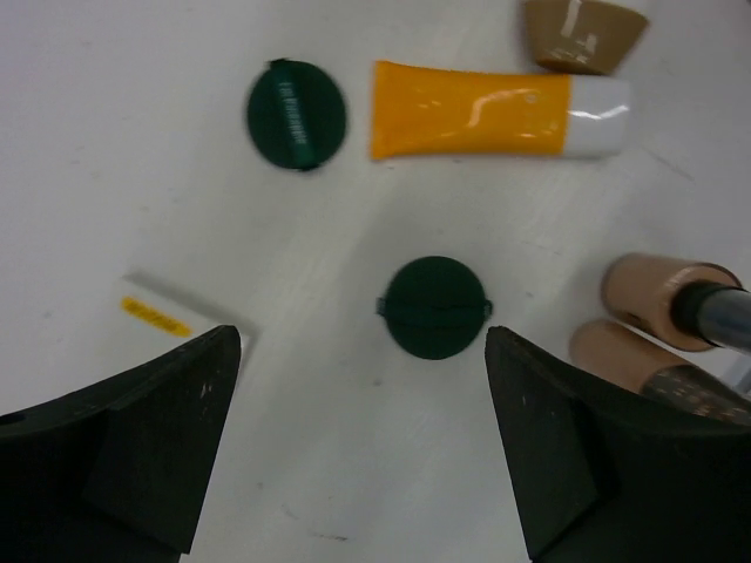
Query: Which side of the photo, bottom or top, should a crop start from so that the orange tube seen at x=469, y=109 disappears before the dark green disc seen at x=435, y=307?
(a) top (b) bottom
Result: (a) top
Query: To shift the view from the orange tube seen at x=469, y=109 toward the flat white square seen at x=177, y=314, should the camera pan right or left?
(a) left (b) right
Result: (a) left
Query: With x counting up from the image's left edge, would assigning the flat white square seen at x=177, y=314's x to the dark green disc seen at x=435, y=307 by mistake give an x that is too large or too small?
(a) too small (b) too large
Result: (a) too small
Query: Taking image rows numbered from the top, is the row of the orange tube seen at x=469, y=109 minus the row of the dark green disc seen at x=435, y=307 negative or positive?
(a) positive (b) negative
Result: (b) negative
